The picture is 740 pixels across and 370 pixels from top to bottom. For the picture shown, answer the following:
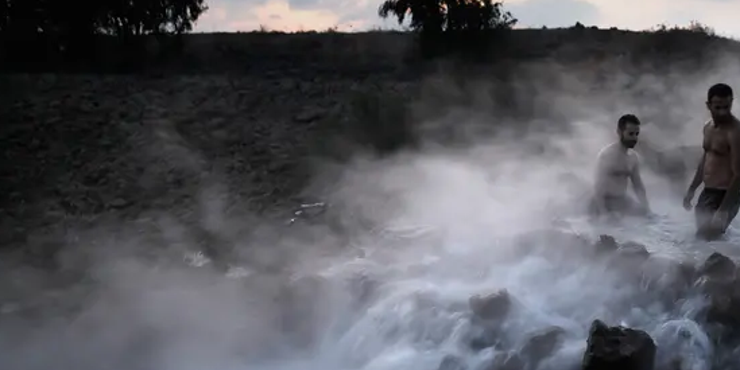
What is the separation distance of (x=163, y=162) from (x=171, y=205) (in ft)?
4.92

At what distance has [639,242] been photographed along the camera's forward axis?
21.2 ft

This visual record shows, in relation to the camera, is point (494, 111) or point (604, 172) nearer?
point (604, 172)

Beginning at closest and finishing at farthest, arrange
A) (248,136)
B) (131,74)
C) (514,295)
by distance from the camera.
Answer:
1. (514,295)
2. (248,136)
3. (131,74)

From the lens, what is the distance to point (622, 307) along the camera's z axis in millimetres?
5032

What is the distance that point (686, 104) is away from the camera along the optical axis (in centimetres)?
1260

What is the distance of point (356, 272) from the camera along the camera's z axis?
21.1 ft

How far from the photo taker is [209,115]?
480 inches

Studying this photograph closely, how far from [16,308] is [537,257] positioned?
4386 millimetres

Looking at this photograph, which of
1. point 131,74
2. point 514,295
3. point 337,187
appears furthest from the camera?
point 131,74

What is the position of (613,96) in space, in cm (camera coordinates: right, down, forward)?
(461, -168, 1332)

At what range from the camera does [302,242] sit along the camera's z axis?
7341 mm

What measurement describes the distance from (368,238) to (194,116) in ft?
18.7

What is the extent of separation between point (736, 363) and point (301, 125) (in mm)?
8226

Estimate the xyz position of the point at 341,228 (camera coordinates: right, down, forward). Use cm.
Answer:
(-29, 45, 763)

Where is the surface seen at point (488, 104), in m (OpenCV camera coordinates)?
(2.08, -1.42, 12.56)

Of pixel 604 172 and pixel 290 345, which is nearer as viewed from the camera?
pixel 290 345

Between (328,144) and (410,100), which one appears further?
(410,100)

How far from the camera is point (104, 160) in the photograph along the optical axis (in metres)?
9.95

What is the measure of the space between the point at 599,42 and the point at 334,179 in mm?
12508

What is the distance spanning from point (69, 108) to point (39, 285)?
611 cm

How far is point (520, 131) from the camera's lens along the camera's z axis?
37.2 ft

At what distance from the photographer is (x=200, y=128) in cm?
1137
